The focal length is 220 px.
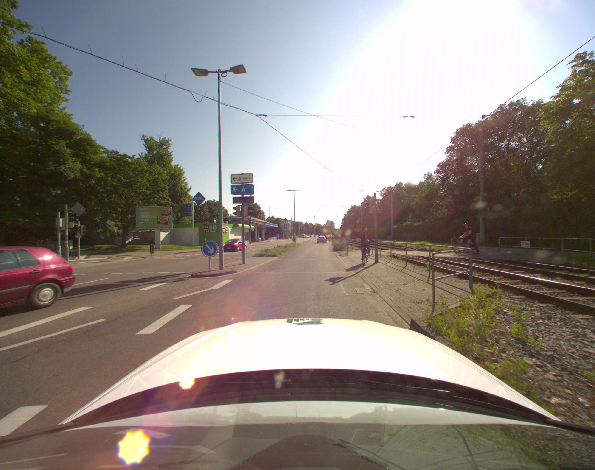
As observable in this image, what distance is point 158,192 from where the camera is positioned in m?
29.2

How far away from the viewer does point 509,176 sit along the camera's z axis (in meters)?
22.9

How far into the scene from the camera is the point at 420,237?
3361cm

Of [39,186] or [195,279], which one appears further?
[39,186]

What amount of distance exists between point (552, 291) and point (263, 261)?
11272mm

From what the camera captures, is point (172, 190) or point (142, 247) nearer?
point (142, 247)

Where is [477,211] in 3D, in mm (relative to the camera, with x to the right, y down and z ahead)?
(18534, -2288, 23514)

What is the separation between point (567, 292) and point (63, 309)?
11832mm

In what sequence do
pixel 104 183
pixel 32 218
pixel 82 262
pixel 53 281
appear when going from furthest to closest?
pixel 104 183 → pixel 32 218 → pixel 82 262 → pixel 53 281

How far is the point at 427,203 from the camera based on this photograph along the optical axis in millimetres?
41947

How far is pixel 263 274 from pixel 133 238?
3364 cm

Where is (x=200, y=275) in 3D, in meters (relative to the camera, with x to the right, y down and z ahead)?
(-3.80, 1.57, 8.41)

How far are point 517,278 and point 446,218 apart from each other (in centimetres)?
2289

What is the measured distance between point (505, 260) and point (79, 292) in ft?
55.6

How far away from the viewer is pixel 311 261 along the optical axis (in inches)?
511

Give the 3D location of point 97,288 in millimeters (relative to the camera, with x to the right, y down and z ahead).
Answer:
(-5509, 1463, 6015)

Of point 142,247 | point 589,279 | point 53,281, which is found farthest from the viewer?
point 142,247

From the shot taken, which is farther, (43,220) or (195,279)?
(43,220)

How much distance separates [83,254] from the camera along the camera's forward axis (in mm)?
5855

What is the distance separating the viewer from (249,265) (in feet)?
36.0

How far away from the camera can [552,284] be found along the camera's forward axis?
244 inches

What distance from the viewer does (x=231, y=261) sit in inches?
518

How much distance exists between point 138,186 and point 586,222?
124 feet
